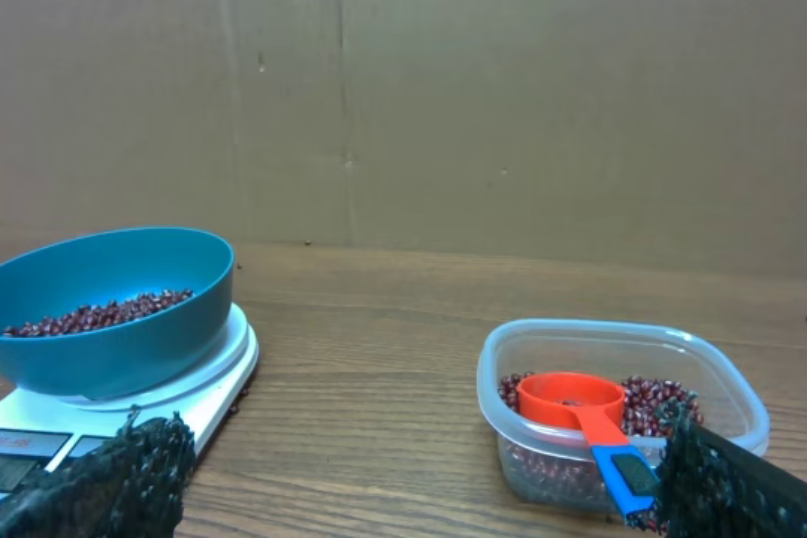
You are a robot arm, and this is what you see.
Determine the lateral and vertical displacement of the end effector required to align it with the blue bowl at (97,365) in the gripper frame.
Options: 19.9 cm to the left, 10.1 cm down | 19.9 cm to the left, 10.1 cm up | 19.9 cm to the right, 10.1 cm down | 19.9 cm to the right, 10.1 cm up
19.9 cm to the left, 10.1 cm down
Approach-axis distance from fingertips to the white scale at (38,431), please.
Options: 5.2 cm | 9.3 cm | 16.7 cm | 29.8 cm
16.7 cm
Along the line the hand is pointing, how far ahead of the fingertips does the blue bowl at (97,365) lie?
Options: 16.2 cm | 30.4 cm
16.2 cm
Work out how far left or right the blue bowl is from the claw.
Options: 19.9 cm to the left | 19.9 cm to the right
19.9 cm to the left
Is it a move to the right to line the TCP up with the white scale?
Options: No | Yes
No
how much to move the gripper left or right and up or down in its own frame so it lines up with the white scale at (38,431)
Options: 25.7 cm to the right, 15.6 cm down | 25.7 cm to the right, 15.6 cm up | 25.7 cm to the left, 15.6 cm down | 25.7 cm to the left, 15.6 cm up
25.7 cm to the left, 15.6 cm down
